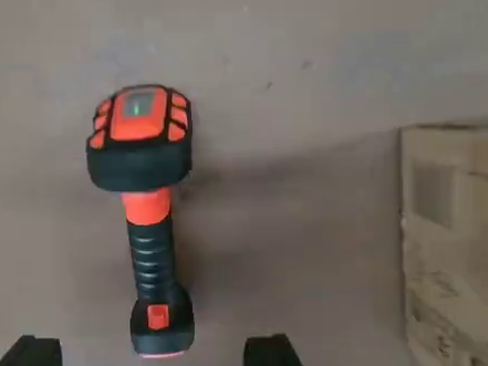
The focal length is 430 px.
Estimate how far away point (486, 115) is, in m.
0.340
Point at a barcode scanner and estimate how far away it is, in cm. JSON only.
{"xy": [152, 232], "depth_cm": 28.7}
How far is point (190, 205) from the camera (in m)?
0.360
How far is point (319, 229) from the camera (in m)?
0.362
